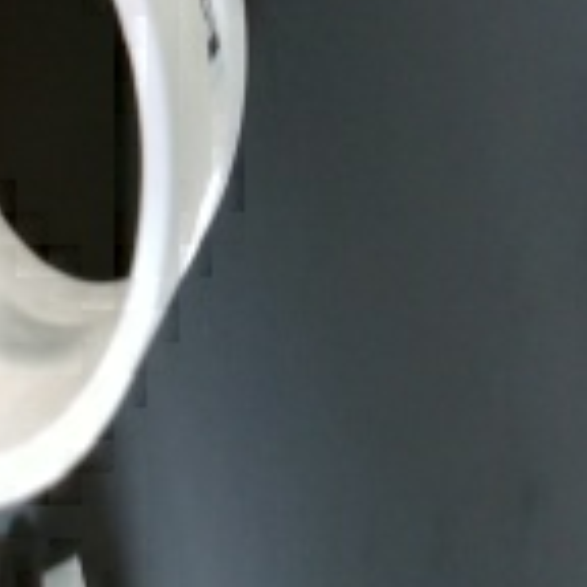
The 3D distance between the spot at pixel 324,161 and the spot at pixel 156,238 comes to 11 cm.
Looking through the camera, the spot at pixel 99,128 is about 19 cm away.
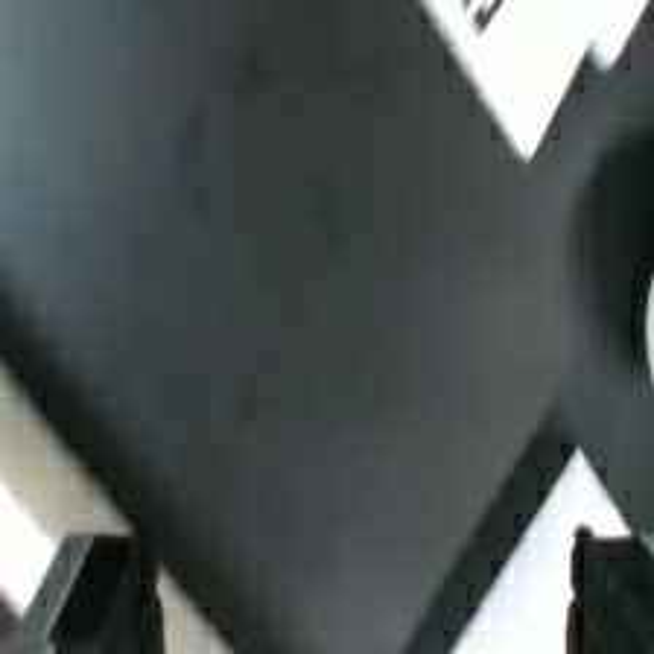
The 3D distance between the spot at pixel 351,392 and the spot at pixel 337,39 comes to 8 cm.
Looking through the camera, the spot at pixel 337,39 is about 18 cm away.
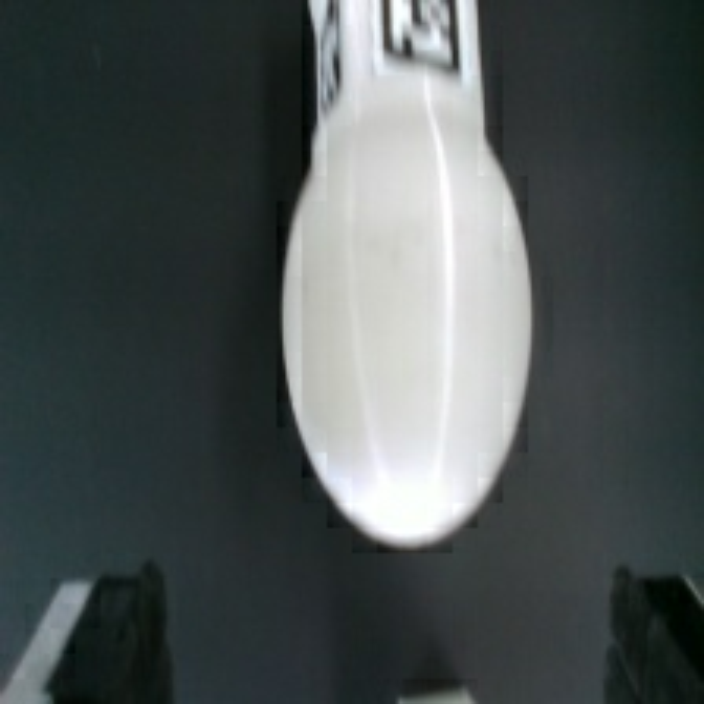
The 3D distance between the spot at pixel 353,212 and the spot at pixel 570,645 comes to 11 cm.
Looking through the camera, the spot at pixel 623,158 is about 16 cm away.
